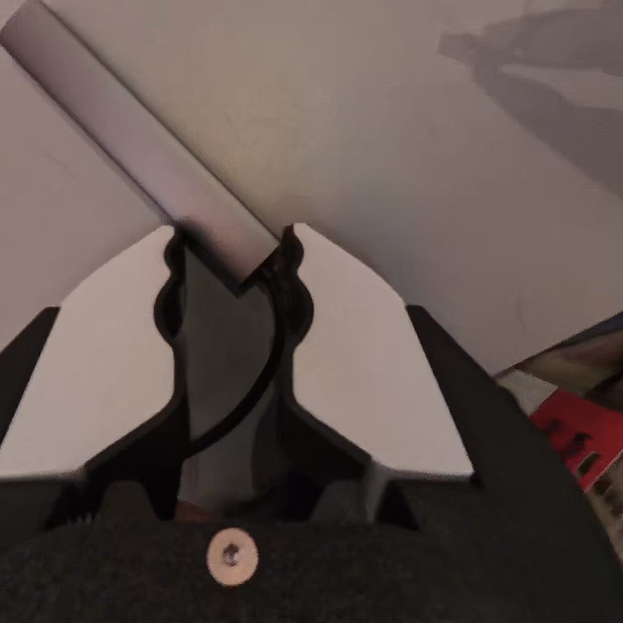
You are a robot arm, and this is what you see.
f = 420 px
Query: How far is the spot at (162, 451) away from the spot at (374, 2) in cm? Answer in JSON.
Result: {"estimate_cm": 16.5}
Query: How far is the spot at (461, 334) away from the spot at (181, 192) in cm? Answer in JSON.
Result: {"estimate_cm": 10.6}
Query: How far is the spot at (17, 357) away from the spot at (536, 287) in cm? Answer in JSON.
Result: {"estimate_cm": 15.7}
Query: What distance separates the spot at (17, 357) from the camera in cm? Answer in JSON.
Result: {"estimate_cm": 7.3}
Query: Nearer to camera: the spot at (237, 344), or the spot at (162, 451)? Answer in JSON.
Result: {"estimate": "spot at (162, 451)"}
